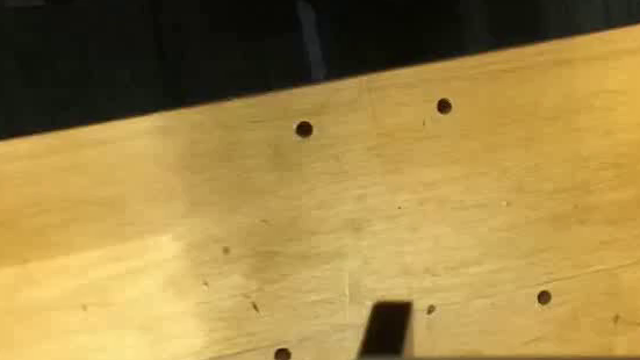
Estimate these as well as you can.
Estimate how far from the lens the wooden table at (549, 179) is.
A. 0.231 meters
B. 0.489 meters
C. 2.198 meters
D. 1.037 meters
B
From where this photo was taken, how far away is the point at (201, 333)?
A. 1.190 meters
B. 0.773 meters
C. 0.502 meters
C
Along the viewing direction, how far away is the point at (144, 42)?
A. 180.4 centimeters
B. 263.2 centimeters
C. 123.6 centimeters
C
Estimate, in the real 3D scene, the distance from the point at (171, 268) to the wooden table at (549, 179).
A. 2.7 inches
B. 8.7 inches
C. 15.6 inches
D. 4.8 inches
B
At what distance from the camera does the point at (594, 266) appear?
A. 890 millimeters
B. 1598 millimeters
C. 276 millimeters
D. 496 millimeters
D
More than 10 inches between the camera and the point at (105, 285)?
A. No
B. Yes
B
